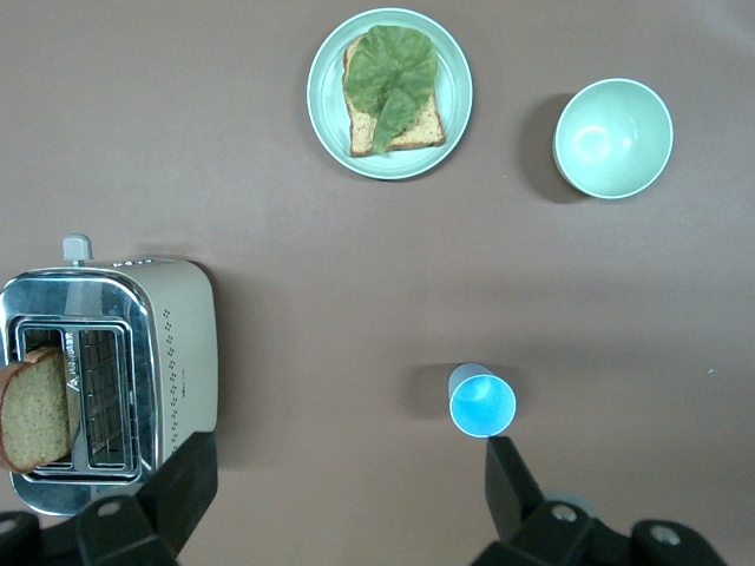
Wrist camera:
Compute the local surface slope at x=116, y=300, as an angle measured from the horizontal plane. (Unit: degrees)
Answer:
3
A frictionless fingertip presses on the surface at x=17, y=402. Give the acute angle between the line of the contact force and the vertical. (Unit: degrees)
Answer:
84
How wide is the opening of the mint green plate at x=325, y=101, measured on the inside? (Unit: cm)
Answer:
18.7
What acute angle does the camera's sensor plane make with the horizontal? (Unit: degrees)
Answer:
7
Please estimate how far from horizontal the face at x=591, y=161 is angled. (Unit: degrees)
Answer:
7
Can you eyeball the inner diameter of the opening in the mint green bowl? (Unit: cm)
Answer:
12.3
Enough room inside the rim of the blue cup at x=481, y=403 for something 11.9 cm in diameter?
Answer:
No.
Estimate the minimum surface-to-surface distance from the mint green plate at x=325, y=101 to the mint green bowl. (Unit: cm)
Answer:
10.0
